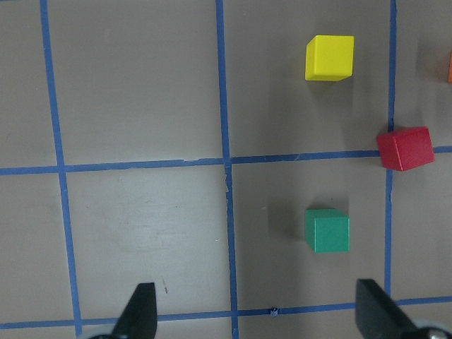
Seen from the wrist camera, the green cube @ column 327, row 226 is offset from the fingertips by 12.4 centimetres right.
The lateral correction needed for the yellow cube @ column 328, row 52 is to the right.
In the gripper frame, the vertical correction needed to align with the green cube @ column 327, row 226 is 5.0 centimetres down.
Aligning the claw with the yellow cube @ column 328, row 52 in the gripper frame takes 11.6 centimetres right and 18.0 centimetres up.
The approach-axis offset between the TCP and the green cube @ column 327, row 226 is 28.5 centimetres.
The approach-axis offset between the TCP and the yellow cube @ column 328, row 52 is 27.6 centimetres.
